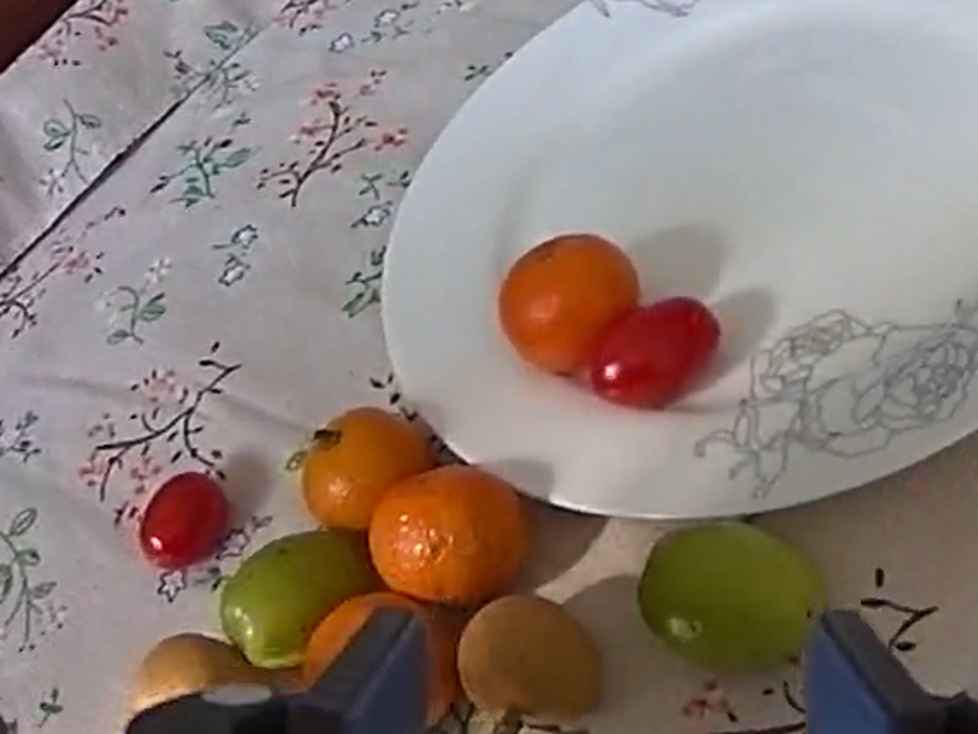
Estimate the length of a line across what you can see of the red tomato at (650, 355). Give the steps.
Actual size ≈ 3.0 cm
Edge pixels: (607, 399), (702, 304)
Size in pixels = sqrt((702 - 607)^2 + (399 - 304)^2) = 134 px
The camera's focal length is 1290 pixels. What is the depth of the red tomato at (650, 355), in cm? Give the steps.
Depth = focal length * actual size / size in pixels = 1290 * 3.0 / 134 = 28.9 cm
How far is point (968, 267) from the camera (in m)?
0.285
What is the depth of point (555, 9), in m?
0.432
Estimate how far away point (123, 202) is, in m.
0.437
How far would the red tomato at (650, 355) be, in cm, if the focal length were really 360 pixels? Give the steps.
Depth = focal length * actual size / size in pixels = 360 * 3.0 / 134 = 8.1 cm
